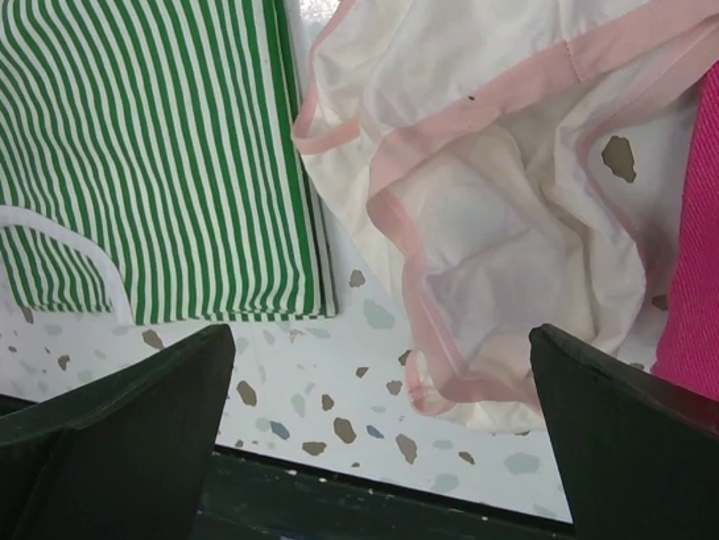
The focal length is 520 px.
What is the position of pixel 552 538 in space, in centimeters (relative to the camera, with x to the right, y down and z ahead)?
(10.8, 15.0, 28.3)

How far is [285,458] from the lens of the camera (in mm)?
352

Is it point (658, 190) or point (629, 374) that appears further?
point (658, 190)

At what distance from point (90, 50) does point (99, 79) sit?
0.58 inches

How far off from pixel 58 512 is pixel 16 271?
37.3cm

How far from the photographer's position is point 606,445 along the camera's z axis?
0.322ft

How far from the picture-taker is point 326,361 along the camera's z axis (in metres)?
0.304

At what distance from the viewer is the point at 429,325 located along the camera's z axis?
0.196 meters

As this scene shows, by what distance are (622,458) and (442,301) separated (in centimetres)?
10.6

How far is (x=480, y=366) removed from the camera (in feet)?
0.715

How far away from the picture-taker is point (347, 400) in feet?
1.014

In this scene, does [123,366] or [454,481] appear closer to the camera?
[454,481]

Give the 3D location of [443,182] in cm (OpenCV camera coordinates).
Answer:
(3.1, -3.2, 18.9)

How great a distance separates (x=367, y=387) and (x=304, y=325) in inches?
2.01

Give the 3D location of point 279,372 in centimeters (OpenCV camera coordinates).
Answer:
(-4.9, 6.4, 32.4)

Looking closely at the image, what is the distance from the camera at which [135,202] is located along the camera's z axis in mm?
309

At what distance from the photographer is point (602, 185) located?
0.208 metres

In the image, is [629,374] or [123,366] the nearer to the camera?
[629,374]

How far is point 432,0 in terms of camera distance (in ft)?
0.561

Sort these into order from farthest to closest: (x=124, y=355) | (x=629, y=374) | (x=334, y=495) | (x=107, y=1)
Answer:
(x=124, y=355), (x=334, y=495), (x=107, y=1), (x=629, y=374)

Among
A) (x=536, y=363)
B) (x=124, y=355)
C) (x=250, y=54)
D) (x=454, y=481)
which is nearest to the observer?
(x=536, y=363)

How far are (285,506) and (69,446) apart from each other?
0.324m

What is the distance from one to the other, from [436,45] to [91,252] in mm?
266
